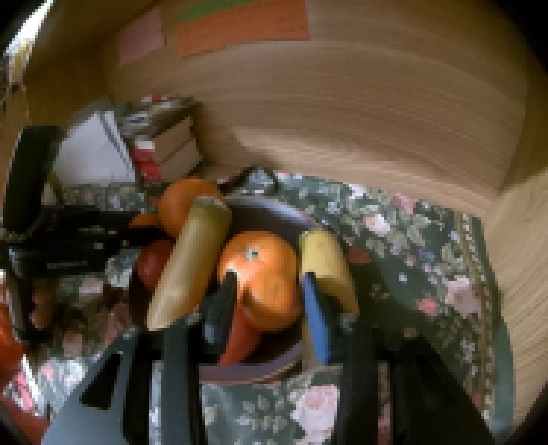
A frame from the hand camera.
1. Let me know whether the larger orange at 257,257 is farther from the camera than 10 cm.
Yes
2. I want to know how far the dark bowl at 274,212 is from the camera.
Around 23.0 cm
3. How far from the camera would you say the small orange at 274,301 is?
Around 11.6 cm
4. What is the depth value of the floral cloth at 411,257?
Around 19.7 cm
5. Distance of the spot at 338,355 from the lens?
Around 6.4 cm
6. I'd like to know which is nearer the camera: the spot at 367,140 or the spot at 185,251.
The spot at 185,251
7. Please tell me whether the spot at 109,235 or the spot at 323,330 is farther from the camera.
The spot at 109,235
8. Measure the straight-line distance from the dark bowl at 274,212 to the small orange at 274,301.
Around 12.8 cm
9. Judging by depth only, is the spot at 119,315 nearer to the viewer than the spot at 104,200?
Yes
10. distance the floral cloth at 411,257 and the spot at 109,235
Around 29.3 cm
